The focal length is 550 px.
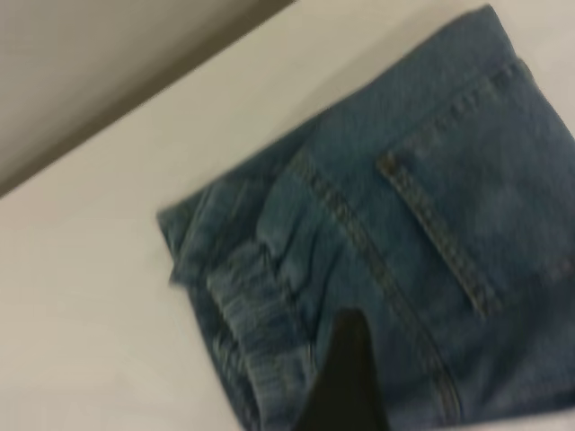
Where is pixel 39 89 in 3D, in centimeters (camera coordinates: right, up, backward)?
(-19.9, 10.4, -43.6)

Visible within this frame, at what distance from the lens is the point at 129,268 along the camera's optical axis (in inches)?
15.74

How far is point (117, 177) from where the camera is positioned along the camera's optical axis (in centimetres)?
41.2

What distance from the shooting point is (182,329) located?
1.262 ft

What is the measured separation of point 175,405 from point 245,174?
166 mm

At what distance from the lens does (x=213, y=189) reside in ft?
1.292

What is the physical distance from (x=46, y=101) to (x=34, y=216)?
10.1cm

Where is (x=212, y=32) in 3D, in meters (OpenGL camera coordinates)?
(-0.070, 0.163, -0.475)

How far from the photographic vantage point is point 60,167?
42.0 centimetres

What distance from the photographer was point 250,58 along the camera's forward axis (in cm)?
41.0

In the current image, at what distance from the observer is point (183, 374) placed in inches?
14.93

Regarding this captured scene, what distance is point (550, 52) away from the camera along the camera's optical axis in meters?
0.345

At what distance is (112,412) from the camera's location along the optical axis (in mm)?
384

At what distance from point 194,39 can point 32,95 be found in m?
0.137

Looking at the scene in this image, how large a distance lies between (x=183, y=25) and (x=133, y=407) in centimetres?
29.7

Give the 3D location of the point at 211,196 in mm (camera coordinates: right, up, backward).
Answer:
(-59, 19, -393)

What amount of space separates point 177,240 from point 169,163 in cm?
5.9

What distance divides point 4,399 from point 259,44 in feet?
1.033
